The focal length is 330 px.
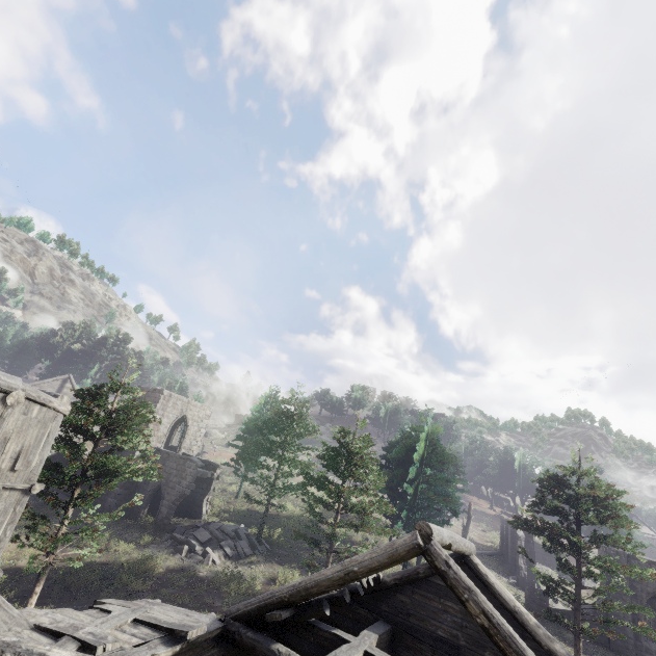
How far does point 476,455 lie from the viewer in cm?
7267

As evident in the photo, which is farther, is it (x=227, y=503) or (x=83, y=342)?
(x=83, y=342)

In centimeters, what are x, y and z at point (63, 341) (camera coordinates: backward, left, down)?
(-5576, 4448, 244)

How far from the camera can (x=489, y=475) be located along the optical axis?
70.2m

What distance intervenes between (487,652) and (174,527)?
2177 cm

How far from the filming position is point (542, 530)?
2017 centimetres

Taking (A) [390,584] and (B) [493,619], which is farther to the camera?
(A) [390,584]

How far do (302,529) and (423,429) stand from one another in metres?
13.4

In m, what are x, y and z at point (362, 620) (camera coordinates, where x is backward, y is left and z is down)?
(-10.56, -1.09, 9.34)

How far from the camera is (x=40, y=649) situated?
15.9ft

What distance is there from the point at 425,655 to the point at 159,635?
24.7ft

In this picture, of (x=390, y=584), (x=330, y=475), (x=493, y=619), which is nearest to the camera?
(x=493, y=619)

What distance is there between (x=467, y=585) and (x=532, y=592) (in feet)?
86.8

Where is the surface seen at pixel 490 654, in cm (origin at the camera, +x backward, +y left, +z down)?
(-908, -443, 895)

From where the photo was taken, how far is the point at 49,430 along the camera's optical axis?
38.4ft

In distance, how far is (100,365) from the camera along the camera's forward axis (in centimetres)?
5627

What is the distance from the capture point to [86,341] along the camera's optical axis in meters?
56.5

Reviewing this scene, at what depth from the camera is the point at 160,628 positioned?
6.86 m

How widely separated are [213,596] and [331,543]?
243 inches

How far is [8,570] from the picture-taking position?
16206 millimetres

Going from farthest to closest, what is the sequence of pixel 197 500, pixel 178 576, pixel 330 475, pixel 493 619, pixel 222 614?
pixel 330 475 → pixel 197 500 → pixel 178 576 → pixel 222 614 → pixel 493 619

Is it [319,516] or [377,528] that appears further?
[319,516]

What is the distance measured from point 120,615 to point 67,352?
62.0m
